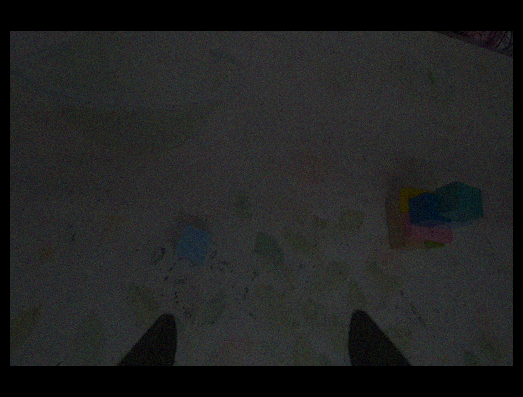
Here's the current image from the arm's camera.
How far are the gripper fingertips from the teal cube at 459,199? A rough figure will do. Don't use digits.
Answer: twenty-seven centimetres
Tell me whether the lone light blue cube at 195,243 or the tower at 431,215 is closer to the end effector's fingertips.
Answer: the lone light blue cube
